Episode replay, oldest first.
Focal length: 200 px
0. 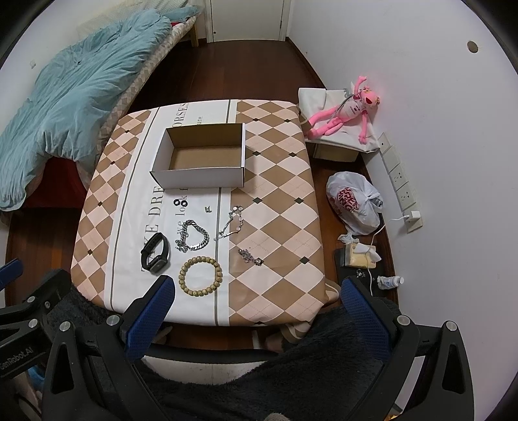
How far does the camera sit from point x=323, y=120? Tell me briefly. Depth: 84.6 cm.
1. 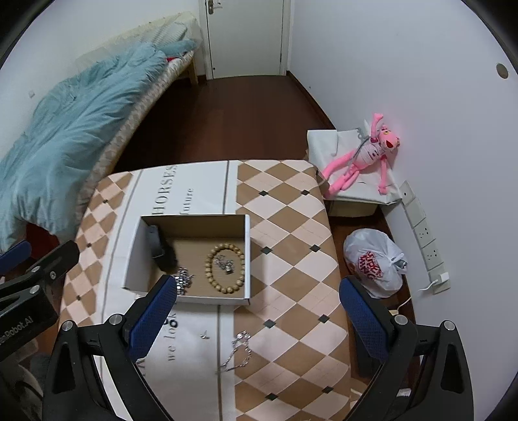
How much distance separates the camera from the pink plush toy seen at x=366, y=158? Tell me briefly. 71.8 cm.
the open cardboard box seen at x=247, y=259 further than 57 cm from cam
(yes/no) no
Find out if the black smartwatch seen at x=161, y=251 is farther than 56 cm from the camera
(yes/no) no
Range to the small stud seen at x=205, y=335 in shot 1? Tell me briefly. Close to 25.8 cm.
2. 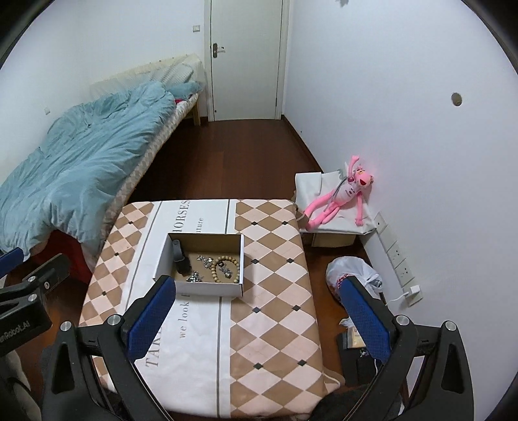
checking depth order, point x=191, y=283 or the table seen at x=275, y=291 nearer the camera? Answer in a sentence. It's point x=191, y=283.
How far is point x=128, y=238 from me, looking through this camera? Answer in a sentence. It's 49.7 cm away.
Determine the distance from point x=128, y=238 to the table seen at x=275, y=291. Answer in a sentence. They're about 43.8 cm apart.
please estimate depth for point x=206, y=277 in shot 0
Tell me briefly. Somewhere near 34.1 cm.
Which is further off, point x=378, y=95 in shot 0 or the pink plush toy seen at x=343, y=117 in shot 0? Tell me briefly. The pink plush toy seen at x=343, y=117 in shot 0.
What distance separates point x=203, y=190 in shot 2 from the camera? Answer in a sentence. I'd estimate 134.4 cm.
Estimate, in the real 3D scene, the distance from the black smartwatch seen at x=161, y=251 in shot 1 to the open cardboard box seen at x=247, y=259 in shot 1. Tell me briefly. 13.7 cm
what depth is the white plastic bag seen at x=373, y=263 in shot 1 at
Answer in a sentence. I'd say 57.6 cm.
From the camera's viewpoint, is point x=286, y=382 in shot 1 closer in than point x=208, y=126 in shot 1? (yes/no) yes
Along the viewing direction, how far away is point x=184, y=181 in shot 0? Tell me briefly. Maybe 37.4 cm.
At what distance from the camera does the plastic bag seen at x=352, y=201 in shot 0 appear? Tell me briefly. Close to 71.4 cm.
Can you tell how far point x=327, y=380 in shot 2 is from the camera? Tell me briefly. About 32.0 cm.
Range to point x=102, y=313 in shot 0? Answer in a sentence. It's 29.5 cm away.
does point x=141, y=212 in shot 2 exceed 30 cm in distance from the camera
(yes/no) yes
